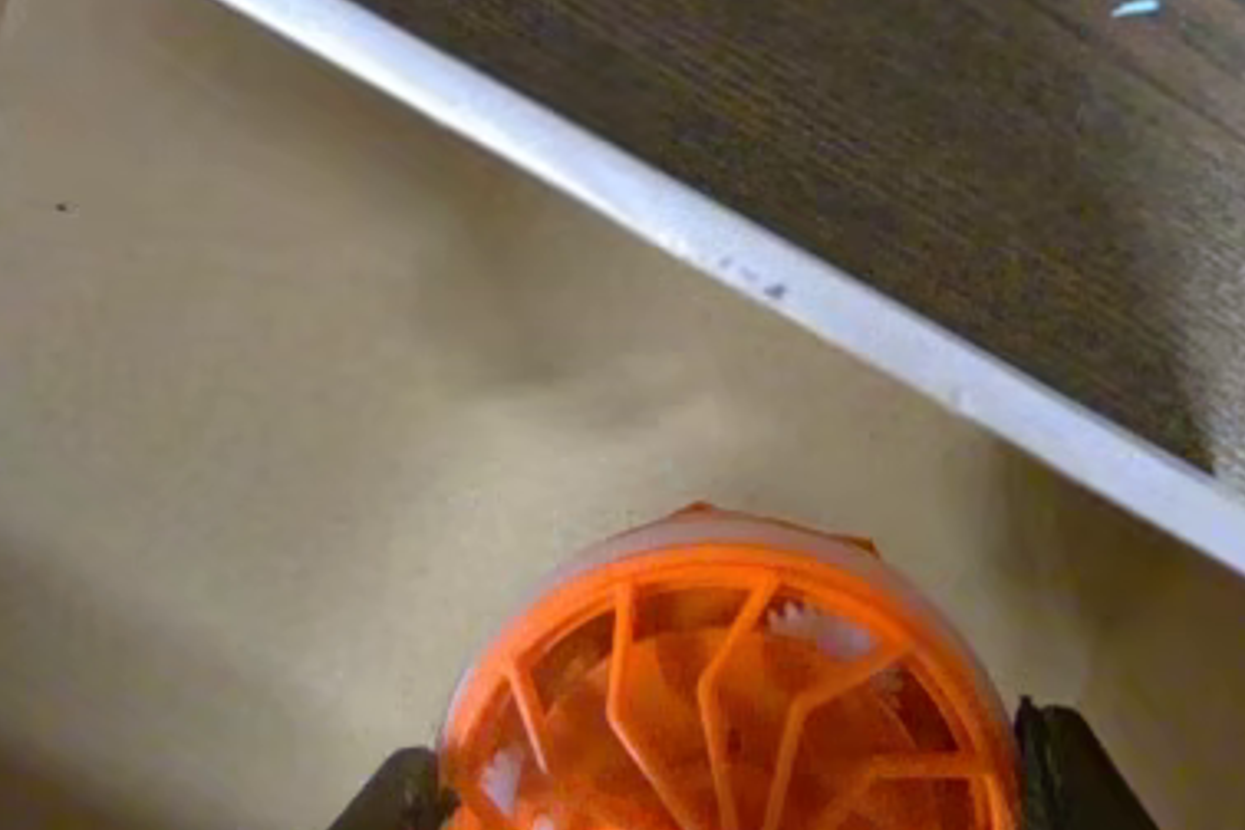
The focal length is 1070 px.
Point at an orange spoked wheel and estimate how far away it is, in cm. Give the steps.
Position in the image: (729, 765)
Endpoints: (442, 759), (1012, 759)
Span in pixels = 1012 - 442 = 570 px
Physical span ≈ 4.7 cm
Depth = focal length · physical span / span in pixels = 1070 · 4.7 / 570 = 8.8 cm
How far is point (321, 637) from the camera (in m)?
0.166
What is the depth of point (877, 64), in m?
0.144
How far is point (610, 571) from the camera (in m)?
0.090
